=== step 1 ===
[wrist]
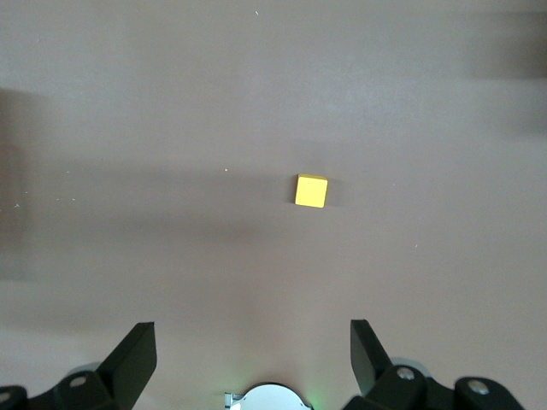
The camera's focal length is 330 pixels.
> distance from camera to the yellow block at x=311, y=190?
Somewhere near 573 millimeters.
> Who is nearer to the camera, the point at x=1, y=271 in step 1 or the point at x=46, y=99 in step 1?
The closer one is the point at x=46, y=99 in step 1.
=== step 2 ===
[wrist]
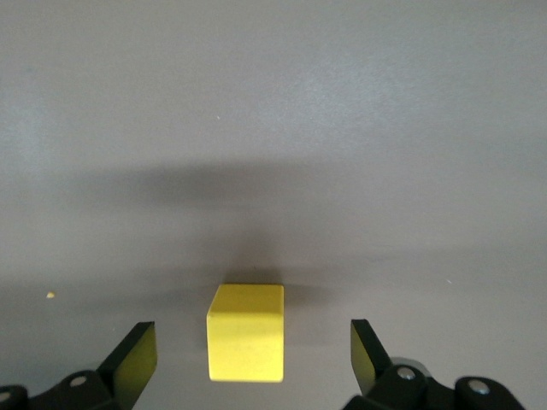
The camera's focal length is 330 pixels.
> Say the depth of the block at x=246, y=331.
Approximately 208 millimeters.
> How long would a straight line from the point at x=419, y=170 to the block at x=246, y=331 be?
approx 160 millimeters
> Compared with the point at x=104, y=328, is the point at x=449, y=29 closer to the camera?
Yep
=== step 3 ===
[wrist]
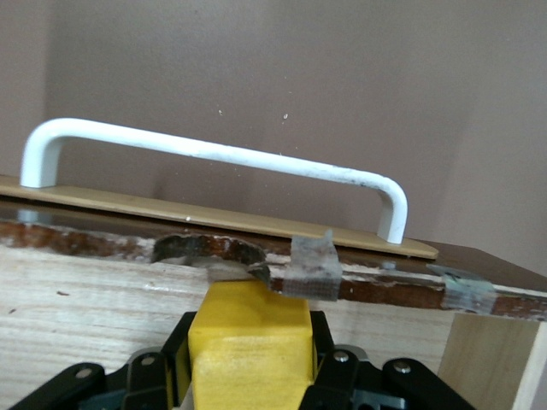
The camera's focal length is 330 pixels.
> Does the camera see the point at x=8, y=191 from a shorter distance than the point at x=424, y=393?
Nope
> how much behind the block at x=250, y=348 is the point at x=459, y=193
Something like 185 millimeters.
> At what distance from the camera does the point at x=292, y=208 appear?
Around 296 millimeters.
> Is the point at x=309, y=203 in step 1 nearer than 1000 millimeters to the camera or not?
Yep
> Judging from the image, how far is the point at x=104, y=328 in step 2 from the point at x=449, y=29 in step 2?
About 335 millimeters apart.
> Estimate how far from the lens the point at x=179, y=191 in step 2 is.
241 millimeters from the camera.
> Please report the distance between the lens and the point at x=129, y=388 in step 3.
Estimated at 96 millimeters.
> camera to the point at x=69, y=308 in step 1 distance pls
719 millimeters.
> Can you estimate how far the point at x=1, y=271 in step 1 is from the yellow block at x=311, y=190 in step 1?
I get 692 millimeters.
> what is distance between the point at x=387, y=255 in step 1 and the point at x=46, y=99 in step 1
About 708 millimeters, straight-line.
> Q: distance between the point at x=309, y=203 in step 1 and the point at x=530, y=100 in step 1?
Around 409 millimeters, point to point.
